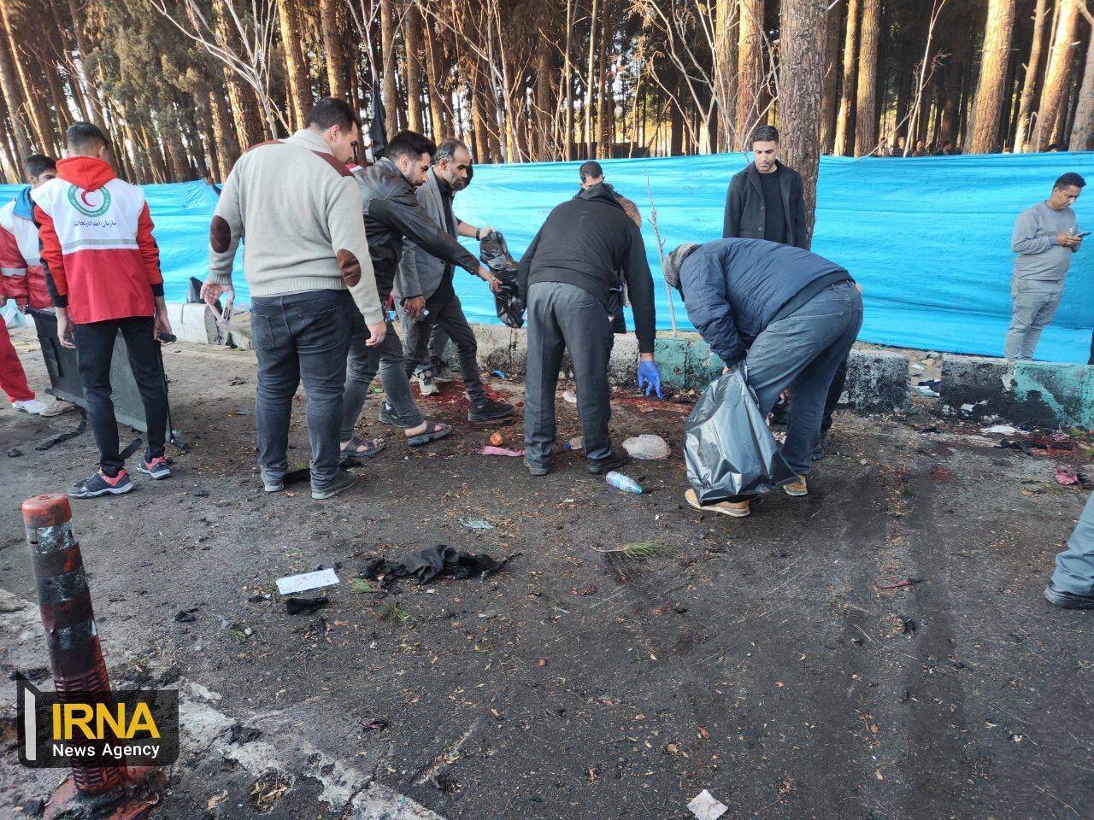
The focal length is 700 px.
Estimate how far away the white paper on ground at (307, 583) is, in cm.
321.5
